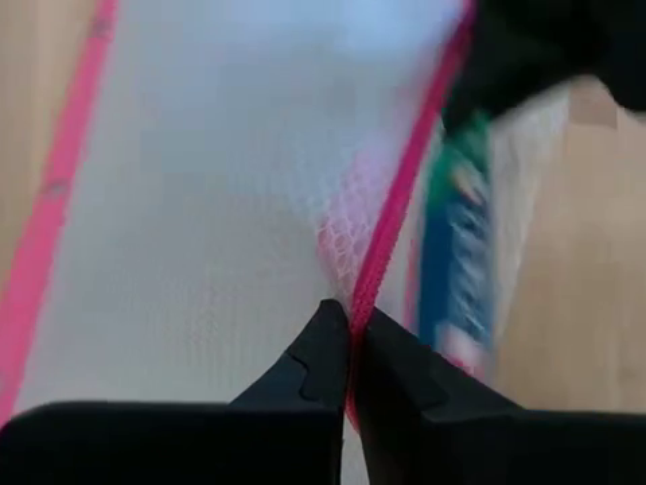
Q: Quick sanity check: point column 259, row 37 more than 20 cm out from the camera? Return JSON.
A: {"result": true}
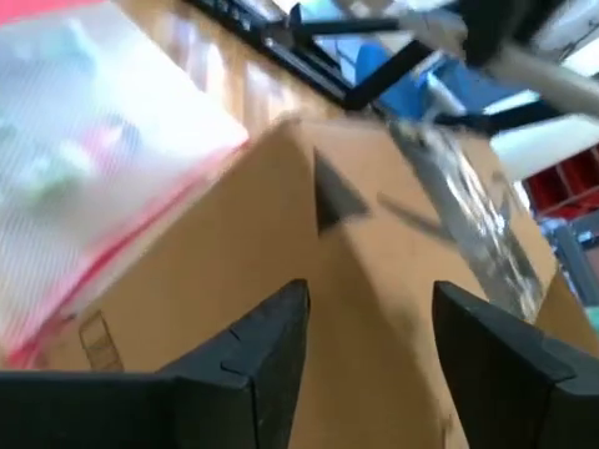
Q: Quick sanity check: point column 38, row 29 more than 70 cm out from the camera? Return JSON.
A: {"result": false}
